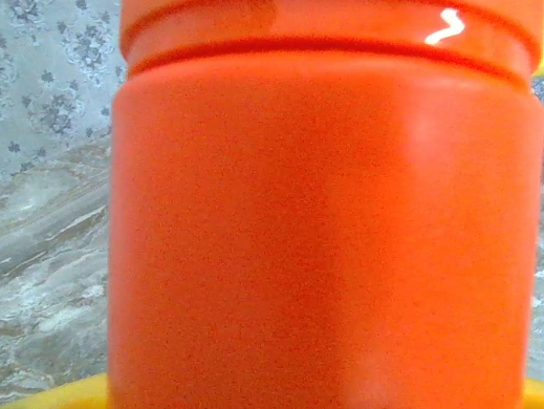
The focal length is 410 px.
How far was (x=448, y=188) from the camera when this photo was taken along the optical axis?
0.141ft

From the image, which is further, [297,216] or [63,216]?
[63,216]

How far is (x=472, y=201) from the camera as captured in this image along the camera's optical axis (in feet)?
0.14

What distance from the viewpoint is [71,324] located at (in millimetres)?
336

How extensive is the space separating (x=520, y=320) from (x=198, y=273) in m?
0.04

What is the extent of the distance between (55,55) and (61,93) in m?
0.04

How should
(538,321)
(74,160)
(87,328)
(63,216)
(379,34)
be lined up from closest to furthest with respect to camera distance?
(379,34) < (87,328) < (538,321) < (63,216) < (74,160)

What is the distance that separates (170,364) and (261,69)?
0.04 metres

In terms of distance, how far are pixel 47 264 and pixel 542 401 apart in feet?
1.31

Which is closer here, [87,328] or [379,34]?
[379,34]

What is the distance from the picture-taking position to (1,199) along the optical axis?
0.43 m

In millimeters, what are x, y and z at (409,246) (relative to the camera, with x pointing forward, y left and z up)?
(43, -15, -5)

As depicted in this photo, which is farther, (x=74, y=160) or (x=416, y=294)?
(x=74, y=160)

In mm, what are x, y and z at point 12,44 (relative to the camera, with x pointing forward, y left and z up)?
(427, 258, 159)

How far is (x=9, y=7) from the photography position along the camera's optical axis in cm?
41.3

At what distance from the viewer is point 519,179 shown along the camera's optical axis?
1.88 inches

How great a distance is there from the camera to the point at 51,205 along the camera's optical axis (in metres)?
0.43

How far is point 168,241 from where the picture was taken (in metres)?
0.05

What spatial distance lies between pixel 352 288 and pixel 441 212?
0.01m

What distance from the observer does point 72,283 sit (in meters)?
0.36

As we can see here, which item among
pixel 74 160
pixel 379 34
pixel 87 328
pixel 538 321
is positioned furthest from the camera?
pixel 74 160

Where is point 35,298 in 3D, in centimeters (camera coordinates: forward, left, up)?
(35.1, 19.8, -7.9)

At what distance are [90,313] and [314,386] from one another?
34.5 centimetres
